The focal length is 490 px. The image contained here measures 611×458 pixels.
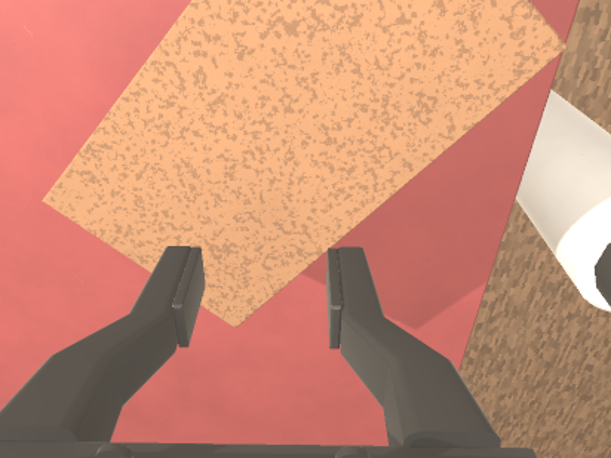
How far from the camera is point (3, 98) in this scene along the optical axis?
28.8 centimetres

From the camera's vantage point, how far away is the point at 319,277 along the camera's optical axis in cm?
35.9

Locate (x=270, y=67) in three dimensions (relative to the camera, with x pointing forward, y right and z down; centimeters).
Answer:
(19.9, -1.5, -6.7)

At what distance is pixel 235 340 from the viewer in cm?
39.6

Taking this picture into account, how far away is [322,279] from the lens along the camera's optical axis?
35.9cm

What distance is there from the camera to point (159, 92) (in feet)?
0.677

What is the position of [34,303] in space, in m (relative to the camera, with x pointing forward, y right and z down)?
(0.379, -0.208, 0.056)

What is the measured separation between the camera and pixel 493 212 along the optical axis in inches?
12.78

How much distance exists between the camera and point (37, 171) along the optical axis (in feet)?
1.034

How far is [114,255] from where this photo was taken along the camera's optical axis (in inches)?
13.86

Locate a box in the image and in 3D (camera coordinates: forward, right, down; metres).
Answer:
(307, 77), at (0.201, 0.001, -0.063)
